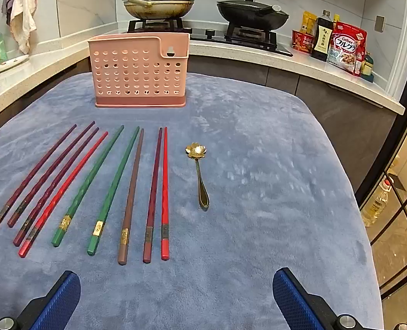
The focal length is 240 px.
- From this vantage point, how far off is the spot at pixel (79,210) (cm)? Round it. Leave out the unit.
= 25
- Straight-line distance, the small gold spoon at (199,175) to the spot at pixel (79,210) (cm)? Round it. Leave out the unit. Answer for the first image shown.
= 16
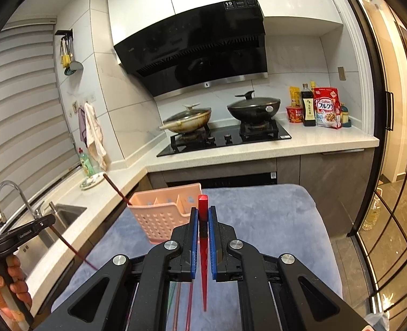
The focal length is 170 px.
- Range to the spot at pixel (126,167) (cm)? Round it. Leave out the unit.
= 92
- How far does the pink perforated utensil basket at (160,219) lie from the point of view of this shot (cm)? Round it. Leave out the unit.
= 37
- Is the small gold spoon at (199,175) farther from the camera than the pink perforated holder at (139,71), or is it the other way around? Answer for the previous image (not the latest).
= pink perforated holder
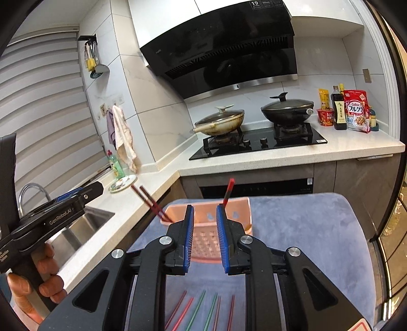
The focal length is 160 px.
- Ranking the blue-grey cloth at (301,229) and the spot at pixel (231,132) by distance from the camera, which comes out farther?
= spot at pixel (231,132)
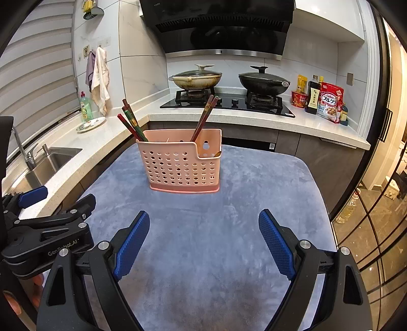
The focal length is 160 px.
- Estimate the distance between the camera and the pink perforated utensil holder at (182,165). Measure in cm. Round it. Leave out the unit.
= 35
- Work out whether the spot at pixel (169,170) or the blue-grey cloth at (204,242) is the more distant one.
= spot at pixel (169,170)
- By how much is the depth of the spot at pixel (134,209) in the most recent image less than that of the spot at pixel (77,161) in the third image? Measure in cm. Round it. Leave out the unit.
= 46
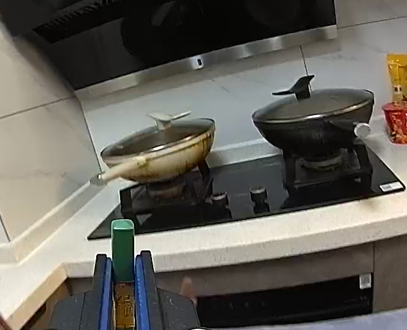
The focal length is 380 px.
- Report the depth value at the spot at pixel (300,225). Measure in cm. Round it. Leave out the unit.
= 73
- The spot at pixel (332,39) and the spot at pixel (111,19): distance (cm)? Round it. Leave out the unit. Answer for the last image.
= 69
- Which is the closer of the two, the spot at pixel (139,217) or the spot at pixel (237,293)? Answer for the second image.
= spot at pixel (237,293)
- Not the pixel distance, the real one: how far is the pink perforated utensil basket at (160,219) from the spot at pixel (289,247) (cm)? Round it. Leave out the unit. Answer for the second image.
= 32
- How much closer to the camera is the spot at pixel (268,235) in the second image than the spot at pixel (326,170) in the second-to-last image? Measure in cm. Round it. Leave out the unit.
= 36
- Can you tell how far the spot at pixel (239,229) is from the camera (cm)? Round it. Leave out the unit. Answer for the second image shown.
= 41
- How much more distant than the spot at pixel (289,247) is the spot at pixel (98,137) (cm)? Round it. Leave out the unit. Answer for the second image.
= 54
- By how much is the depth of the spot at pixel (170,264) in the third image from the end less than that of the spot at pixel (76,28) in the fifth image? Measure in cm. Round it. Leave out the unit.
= 97
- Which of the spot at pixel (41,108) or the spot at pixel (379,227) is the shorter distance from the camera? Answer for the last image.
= spot at pixel (379,227)
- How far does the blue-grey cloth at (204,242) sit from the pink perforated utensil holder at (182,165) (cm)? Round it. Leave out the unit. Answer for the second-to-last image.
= 17
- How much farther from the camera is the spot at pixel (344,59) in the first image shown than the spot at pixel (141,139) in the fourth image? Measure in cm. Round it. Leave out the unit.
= 61
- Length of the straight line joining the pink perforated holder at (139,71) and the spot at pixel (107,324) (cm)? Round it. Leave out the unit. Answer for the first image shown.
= 40
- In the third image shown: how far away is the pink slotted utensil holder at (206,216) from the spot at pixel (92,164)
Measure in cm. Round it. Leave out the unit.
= 100
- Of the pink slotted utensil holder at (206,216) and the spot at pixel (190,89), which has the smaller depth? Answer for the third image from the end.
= pink slotted utensil holder at (206,216)
